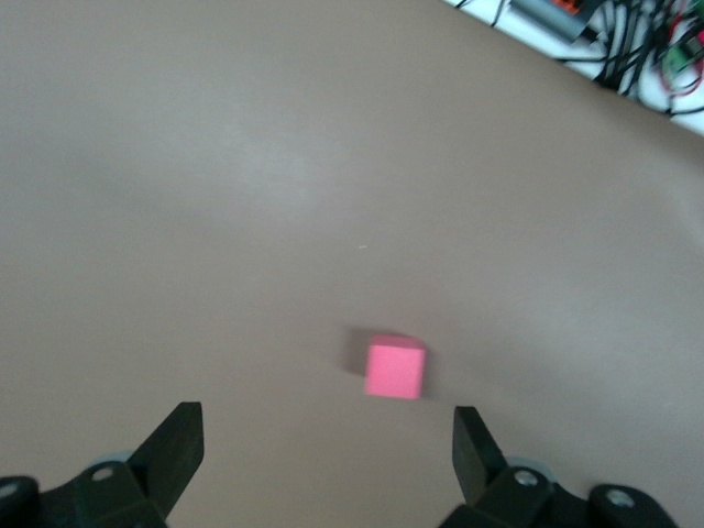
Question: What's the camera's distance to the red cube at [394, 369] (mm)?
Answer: The red cube at [394, 369] sits about 492 millimeters away.

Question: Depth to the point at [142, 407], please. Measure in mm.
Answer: Close to 577 millimeters.

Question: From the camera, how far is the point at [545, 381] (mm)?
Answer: Roughly 540 millimeters from the viewpoint.

